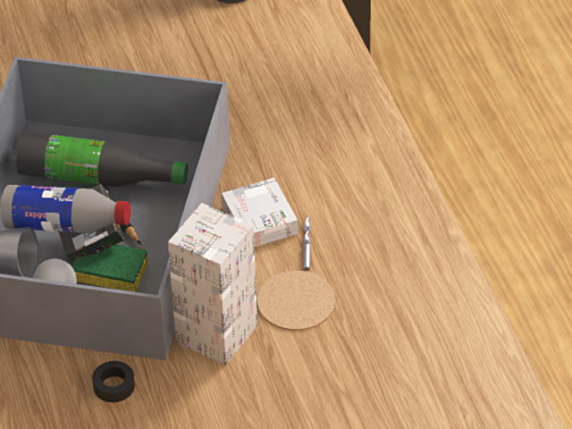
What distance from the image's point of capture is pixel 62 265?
9.951 feet

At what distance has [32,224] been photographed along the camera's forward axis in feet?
9.916

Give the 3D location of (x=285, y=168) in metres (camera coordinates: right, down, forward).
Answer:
(-0.001, -0.064, 3.229)

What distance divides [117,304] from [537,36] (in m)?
2.018

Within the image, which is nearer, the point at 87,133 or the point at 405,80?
the point at 87,133

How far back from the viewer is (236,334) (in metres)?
2.977

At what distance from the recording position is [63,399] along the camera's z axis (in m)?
2.952

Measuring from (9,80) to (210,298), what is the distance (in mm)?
494

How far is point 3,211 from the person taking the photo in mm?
3023

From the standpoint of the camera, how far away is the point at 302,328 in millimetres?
3022

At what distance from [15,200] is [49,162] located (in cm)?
16.8

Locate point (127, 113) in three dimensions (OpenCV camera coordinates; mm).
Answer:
(-221, -142, 3250)

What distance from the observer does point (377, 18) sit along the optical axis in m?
4.798

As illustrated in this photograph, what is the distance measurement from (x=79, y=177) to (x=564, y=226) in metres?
1.450

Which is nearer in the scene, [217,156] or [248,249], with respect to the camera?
[248,249]

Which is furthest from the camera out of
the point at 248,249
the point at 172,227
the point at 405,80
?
the point at 405,80

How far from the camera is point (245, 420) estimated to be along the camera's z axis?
2.923 meters
